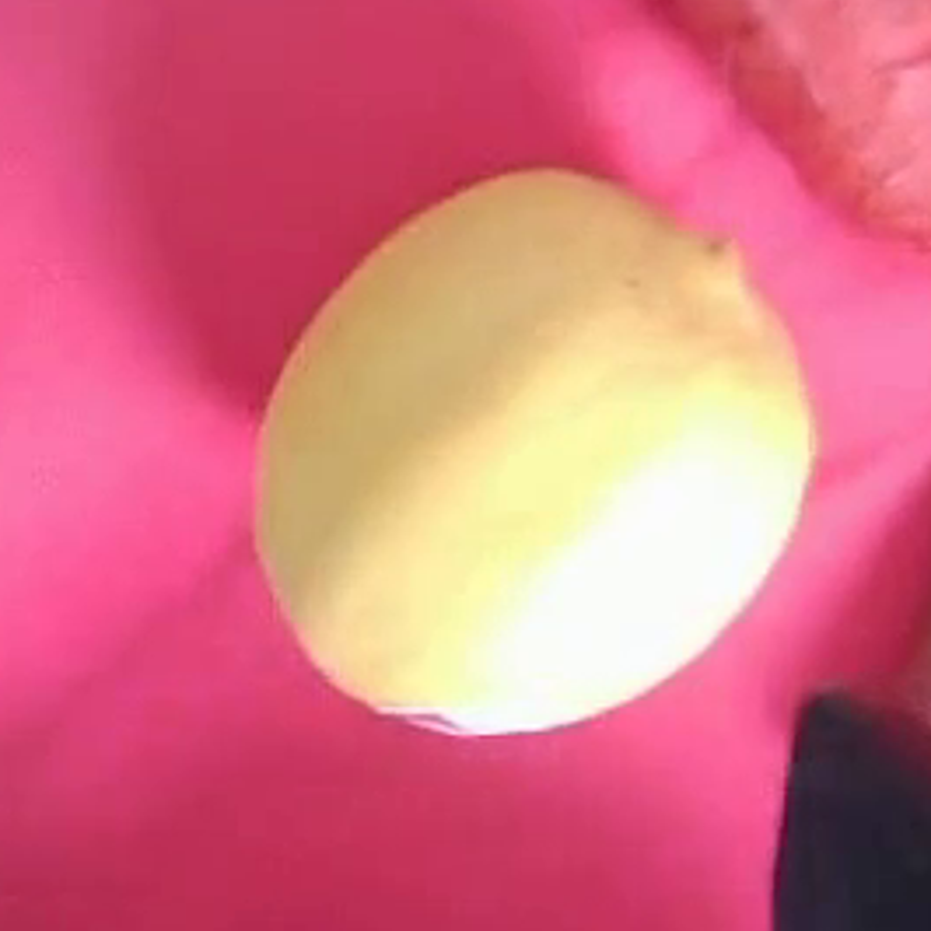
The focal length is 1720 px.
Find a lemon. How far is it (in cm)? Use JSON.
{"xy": [537, 432], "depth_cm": 17.4}
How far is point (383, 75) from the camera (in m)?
0.22
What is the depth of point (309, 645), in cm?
19.5
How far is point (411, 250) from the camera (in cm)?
19.0
